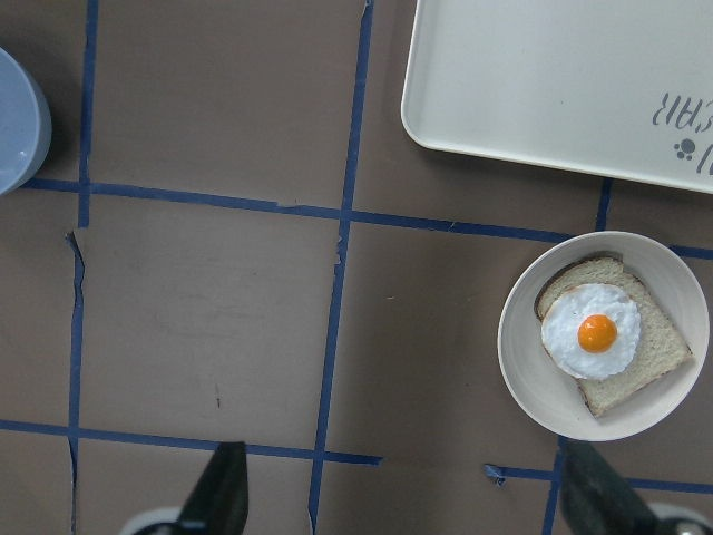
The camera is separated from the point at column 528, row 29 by 46 cm.
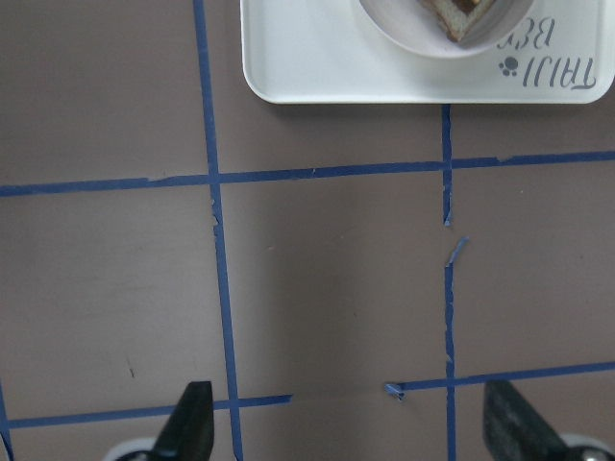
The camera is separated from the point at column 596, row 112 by 48 cm.
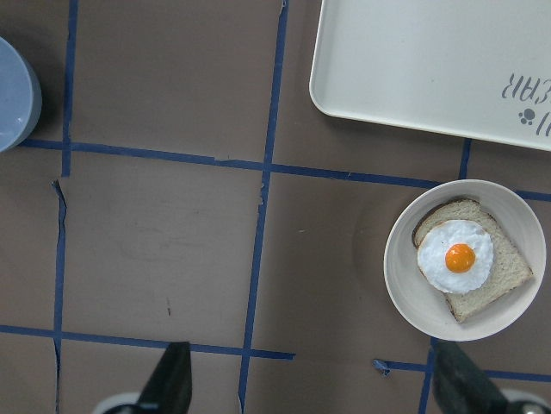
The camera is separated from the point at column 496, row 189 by 47 cm.
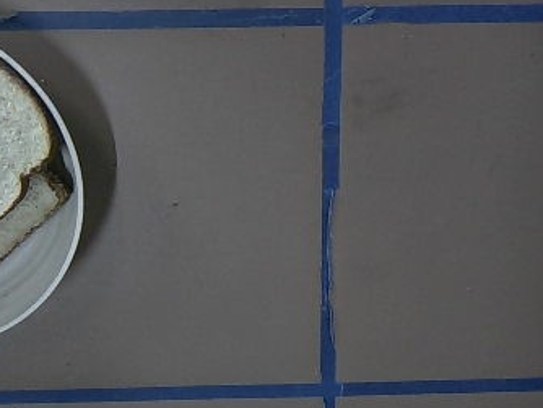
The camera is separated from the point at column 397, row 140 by 44 cm.
